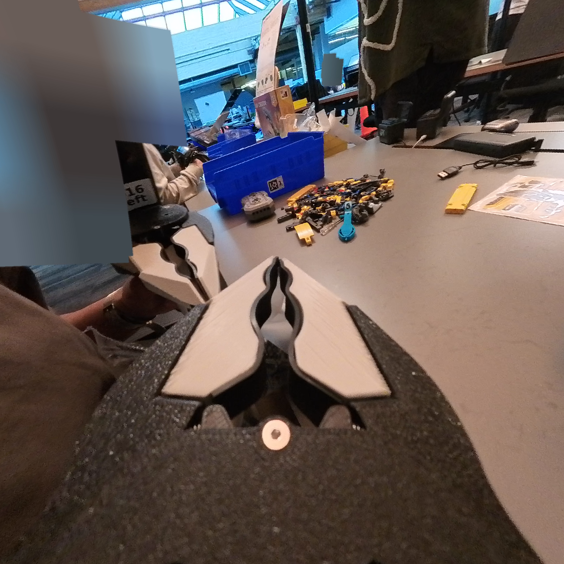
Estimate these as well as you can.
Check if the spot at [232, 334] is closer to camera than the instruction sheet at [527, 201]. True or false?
true
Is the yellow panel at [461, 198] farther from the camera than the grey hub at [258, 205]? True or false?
false
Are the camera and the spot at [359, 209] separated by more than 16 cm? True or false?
true
